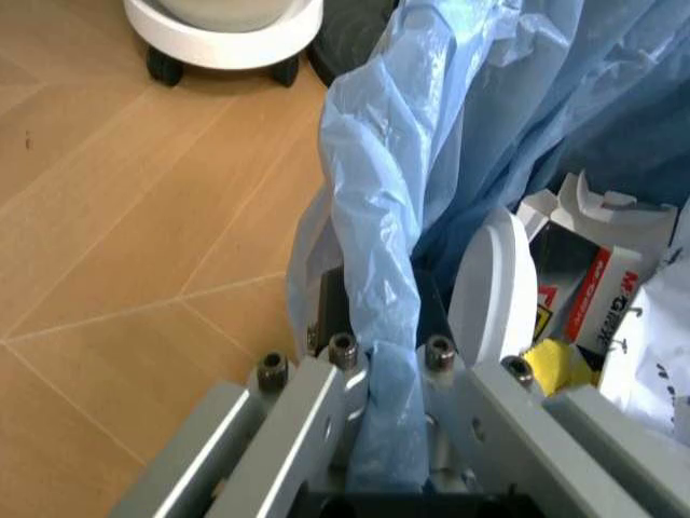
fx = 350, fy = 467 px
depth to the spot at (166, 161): 58.6 cm.
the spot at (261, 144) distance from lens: 63.8 cm.
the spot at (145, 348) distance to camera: 44.3 cm.
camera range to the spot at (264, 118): 67.1 cm.
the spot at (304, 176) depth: 61.9 cm.
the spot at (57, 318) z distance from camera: 44.4 cm.
